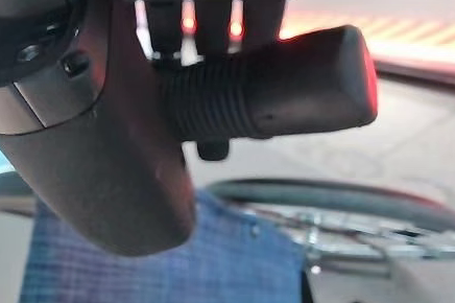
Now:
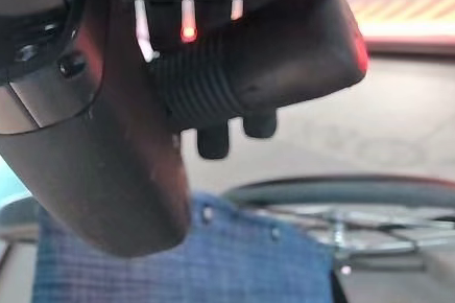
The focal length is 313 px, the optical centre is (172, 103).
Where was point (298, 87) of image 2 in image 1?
moved
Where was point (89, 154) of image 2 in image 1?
on the gripper
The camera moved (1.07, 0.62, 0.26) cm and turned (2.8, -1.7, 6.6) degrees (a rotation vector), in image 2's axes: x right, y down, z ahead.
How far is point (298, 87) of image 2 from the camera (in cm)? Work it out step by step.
Match in image 1: it moved, so can't triangulate
Estimated depth: about 7.8 cm
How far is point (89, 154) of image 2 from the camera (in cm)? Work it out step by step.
Match in image 1: it moves with the camera, so can't triangulate
Estimated depth: about 6.7 cm
